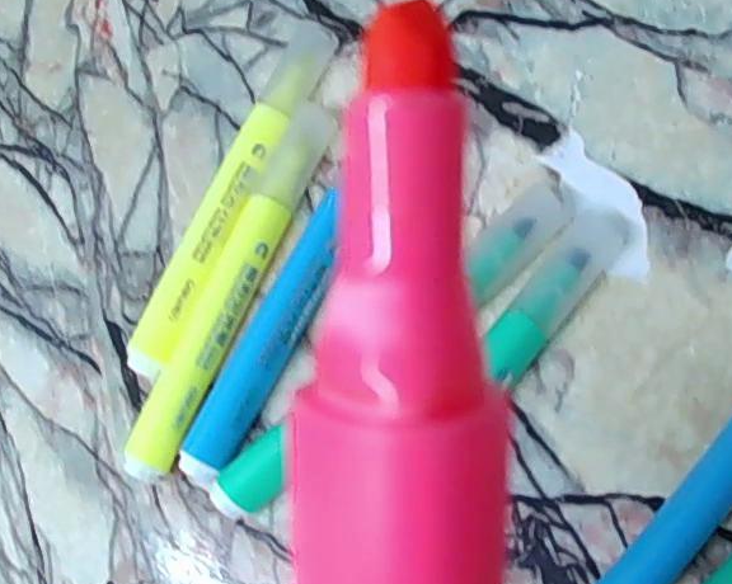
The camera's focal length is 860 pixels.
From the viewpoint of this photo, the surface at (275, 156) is 0.277 m away.
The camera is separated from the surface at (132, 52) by 0.334 m.
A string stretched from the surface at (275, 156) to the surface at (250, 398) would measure 0.080 m.
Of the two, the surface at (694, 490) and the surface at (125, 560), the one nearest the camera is the surface at (694, 490).
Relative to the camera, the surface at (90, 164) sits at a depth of 0.320 m.
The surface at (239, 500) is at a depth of 0.241 m.
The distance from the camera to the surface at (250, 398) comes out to 0.252 m.
